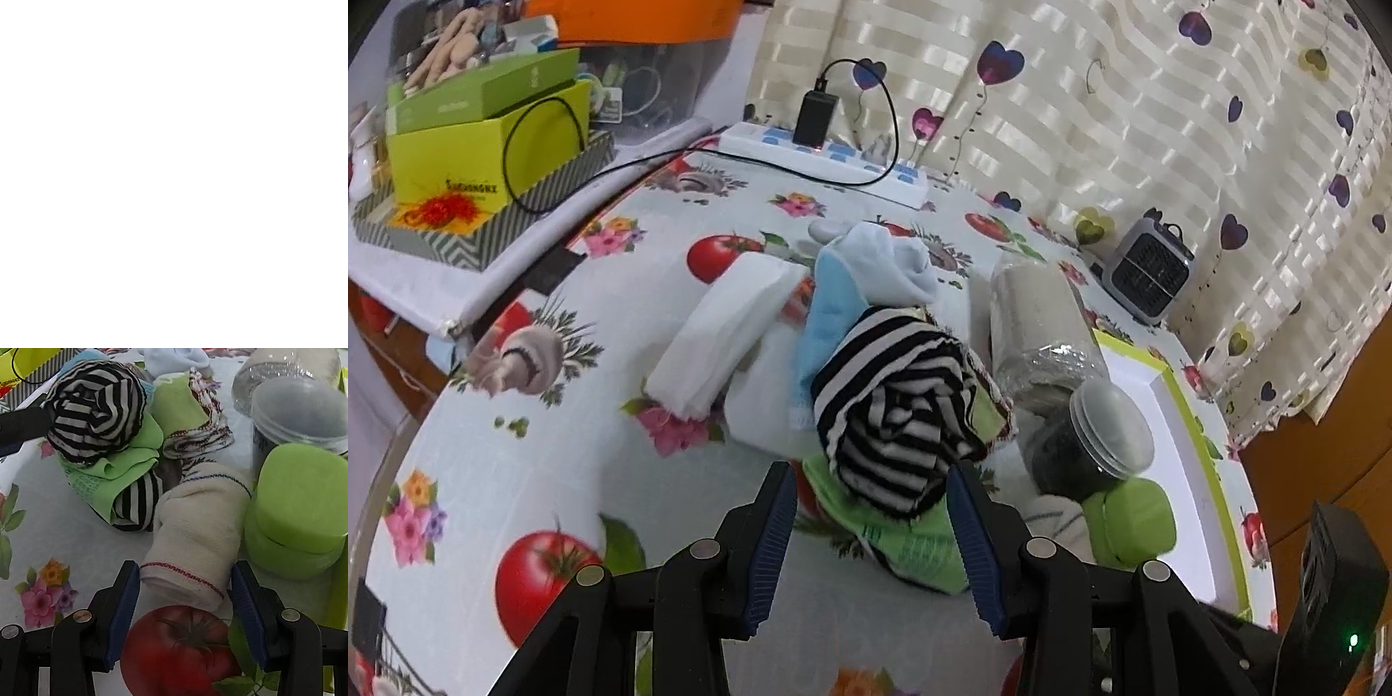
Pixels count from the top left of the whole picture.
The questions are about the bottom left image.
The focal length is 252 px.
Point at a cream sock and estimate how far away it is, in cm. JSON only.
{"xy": [197, 541], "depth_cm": 11.4}
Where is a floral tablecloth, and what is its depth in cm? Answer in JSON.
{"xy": [22, 557], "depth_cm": 17.3}
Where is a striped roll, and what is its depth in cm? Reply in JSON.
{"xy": [95, 418], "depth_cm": 14.9}
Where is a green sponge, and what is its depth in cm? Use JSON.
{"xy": [303, 508], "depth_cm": 9.2}
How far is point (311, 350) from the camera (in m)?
0.165
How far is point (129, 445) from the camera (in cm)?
17.3
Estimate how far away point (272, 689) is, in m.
0.099
